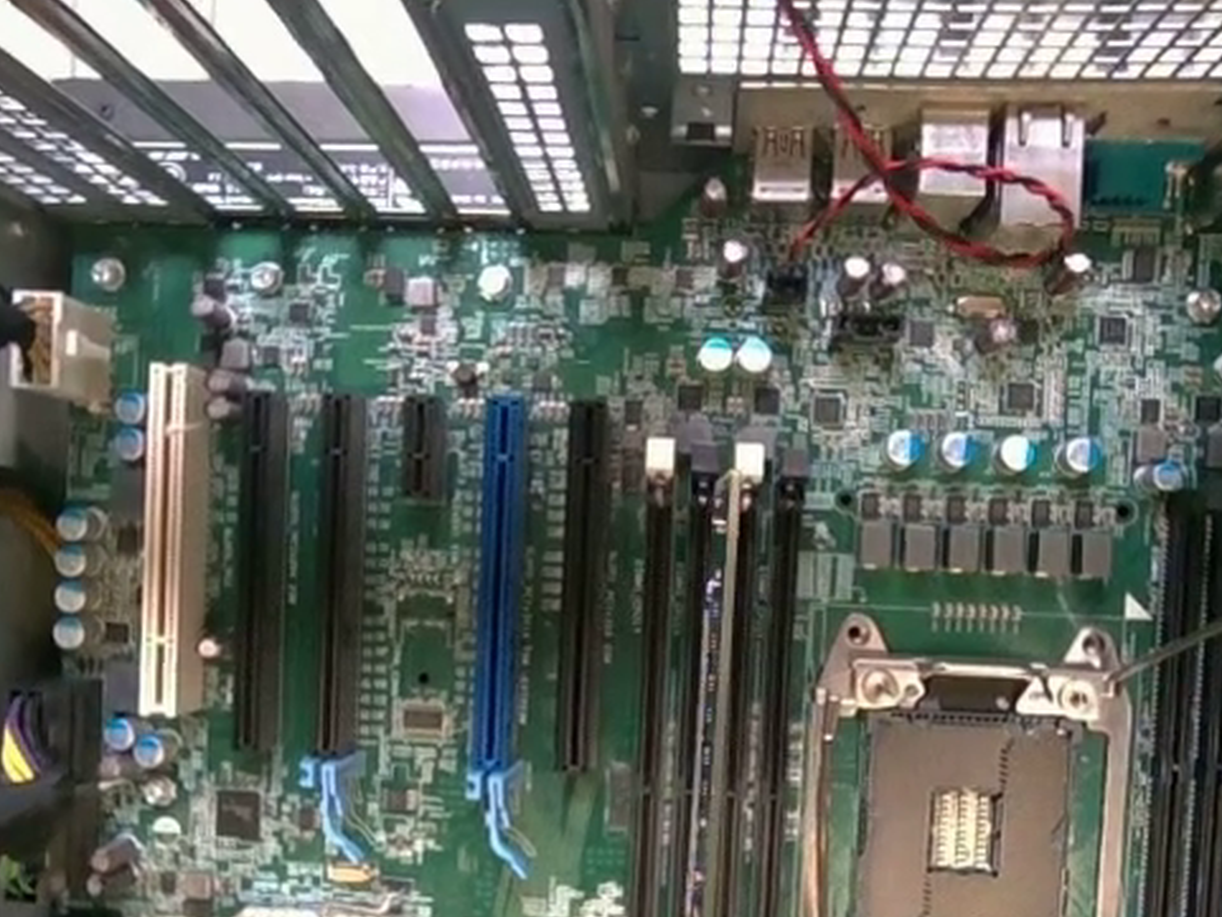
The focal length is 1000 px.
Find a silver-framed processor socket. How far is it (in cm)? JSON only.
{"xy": [966, 824], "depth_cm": 24.4}
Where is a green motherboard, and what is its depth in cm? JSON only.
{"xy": [420, 656], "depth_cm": 25.4}
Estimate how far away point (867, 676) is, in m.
0.24
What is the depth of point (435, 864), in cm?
25.5
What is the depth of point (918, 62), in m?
0.20
